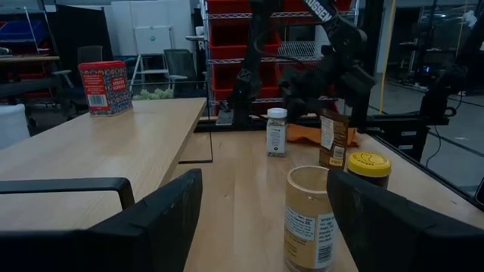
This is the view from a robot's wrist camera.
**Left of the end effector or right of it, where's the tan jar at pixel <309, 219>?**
right

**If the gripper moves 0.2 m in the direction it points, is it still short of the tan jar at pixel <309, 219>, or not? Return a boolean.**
false

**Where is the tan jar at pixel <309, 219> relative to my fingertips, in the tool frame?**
0.055 m right; 0.104 m down; 0.105 m forward

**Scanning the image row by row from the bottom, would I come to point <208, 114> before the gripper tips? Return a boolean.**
false

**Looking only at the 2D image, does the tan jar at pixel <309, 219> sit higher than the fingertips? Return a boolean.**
false

